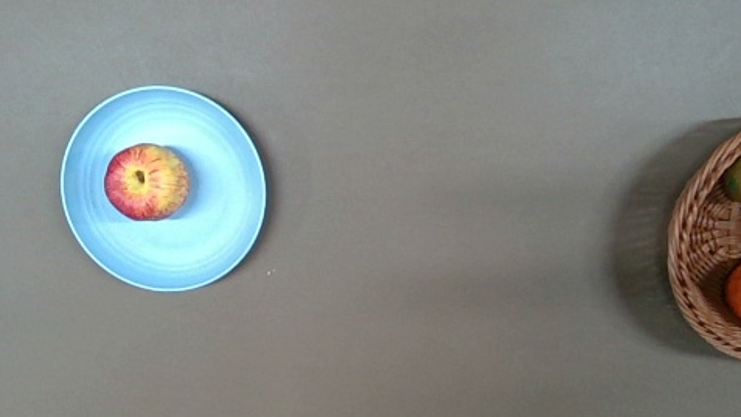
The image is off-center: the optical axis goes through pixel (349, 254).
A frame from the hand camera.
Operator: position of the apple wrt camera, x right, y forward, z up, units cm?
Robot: [-18.2, 54.0, 6.5]
